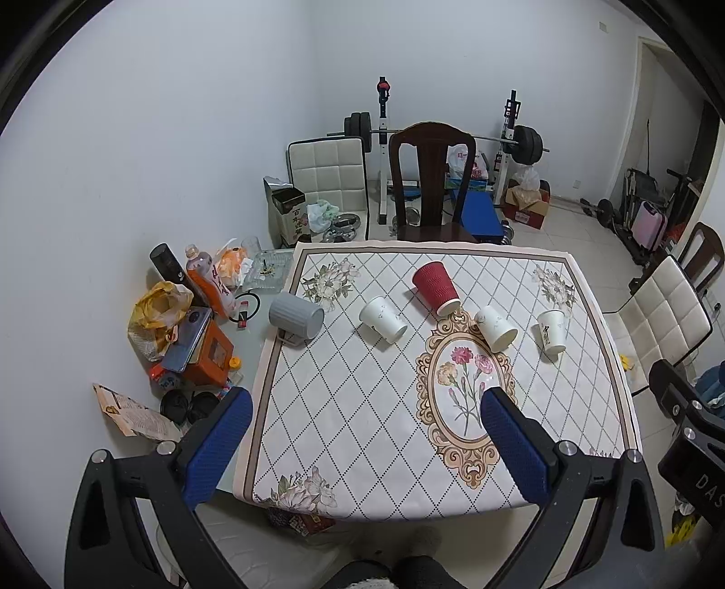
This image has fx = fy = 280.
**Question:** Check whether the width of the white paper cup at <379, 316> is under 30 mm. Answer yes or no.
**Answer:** No.

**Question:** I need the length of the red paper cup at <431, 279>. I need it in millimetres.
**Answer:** 126

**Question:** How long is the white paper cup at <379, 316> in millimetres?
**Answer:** 98

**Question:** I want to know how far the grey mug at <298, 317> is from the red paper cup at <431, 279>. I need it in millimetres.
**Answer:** 310

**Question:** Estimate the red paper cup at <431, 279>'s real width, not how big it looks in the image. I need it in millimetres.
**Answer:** 76

